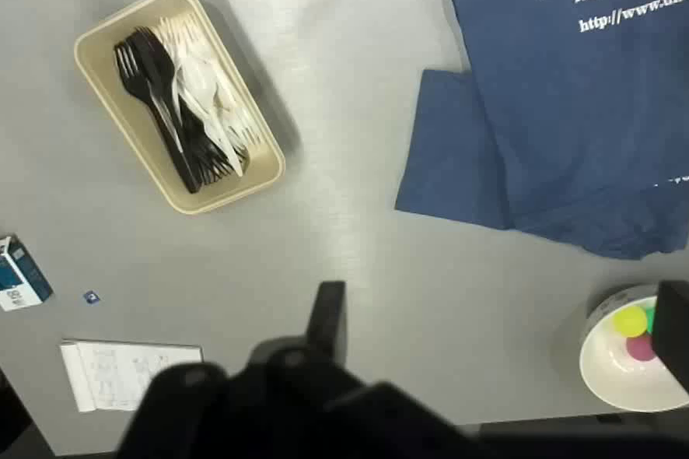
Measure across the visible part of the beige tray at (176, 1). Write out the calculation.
True span ≈ 22.2 cm
Opposite edges: (124, 8), (234, 200)
Span in the image = √((234 - 124)² + (200 - 8)²) = 221 px
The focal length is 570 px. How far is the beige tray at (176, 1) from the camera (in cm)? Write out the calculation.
Depth = focal length · true span / span in the image = 570 · 22.2 / 221 = 57.3 cm
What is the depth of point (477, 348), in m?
0.786
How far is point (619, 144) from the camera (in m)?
0.613
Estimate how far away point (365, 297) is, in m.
0.760
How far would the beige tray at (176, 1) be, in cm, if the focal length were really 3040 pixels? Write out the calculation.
Depth = focal length · true span / span in the image = 3040 · 22.2 / 221 = 305.4 cm
